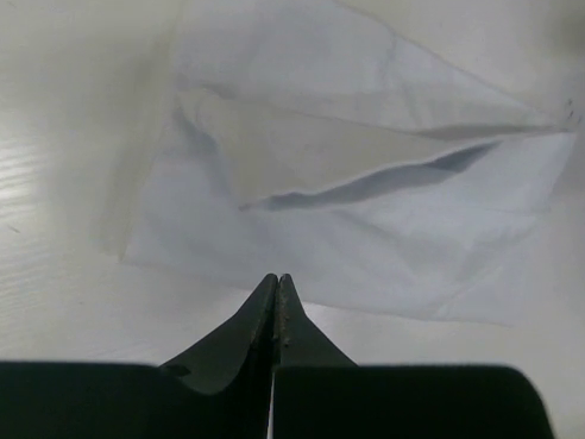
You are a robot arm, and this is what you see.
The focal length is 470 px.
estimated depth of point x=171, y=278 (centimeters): 27.4
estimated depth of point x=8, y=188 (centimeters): 23.2
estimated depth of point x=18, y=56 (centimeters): 22.5
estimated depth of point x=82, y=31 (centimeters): 23.6
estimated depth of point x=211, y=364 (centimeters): 7.9
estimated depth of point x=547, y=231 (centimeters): 41.6
